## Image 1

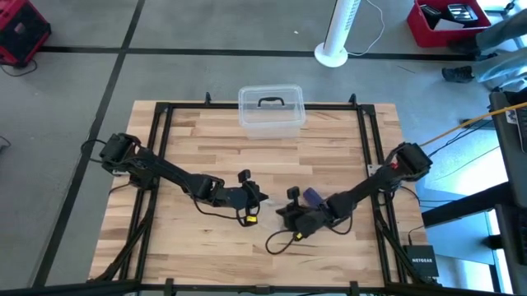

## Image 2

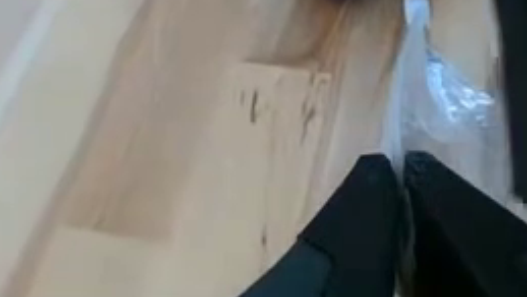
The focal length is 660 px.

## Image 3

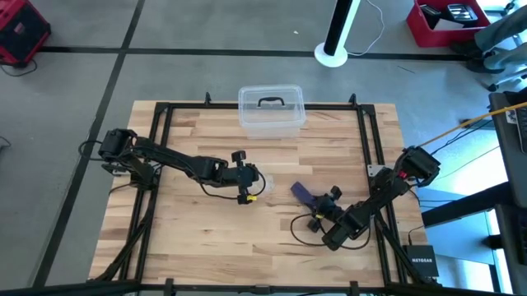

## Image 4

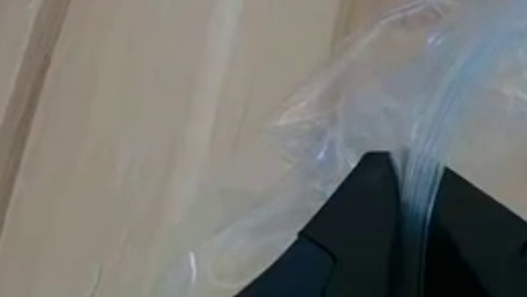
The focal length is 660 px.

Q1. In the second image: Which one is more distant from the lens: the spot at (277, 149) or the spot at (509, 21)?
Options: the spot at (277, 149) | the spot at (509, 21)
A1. the spot at (277, 149)

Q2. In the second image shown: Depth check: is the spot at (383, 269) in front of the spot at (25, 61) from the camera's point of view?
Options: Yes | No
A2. Yes

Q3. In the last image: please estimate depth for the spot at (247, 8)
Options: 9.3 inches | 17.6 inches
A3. 9.3 inches

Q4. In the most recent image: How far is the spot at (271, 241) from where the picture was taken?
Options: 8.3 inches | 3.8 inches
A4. 8.3 inches

